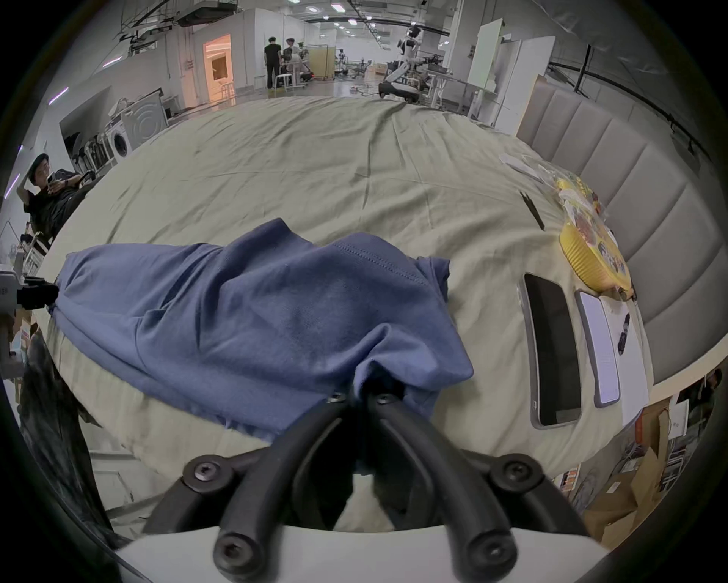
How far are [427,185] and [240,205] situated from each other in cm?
25.2

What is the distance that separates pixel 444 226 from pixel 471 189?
126 millimetres

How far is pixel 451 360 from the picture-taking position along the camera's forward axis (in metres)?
0.119

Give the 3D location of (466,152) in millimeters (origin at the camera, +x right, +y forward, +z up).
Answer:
(229, 380, 311)

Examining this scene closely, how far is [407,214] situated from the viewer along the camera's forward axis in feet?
0.767

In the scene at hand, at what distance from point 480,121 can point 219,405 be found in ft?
14.247

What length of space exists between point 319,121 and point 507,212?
450 mm

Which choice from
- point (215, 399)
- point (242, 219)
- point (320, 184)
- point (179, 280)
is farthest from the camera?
point (320, 184)

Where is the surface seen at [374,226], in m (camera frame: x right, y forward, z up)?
(0.010, 0.218, 0.068)

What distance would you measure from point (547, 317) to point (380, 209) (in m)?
0.219

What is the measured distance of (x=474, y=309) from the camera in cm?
17.9

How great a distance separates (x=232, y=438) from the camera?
111 mm

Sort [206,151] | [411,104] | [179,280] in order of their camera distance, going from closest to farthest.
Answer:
[179,280]
[206,151]
[411,104]

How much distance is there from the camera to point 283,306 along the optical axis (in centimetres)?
13.3

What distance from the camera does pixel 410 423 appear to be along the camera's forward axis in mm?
68

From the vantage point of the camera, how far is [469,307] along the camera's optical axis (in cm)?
18.0

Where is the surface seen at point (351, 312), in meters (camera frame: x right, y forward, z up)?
(-0.008, 0.134, -0.013)

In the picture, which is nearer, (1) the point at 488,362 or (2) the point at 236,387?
(2) the point at 236,387

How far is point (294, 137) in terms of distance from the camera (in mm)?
338

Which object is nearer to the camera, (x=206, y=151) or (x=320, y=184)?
(x=320, y=184)

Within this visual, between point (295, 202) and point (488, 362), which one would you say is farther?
point (295, 202)

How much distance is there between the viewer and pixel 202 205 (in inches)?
8.61

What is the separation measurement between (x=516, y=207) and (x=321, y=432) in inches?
15.75
